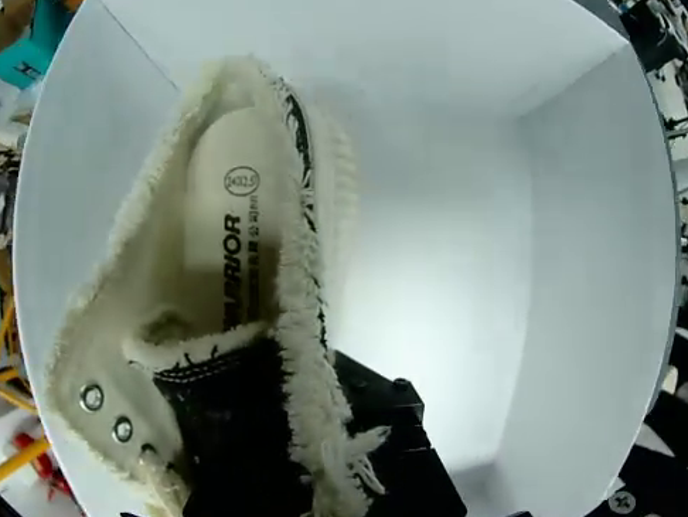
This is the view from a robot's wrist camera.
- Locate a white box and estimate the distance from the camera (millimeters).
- <448, 254>, 211 millimeters
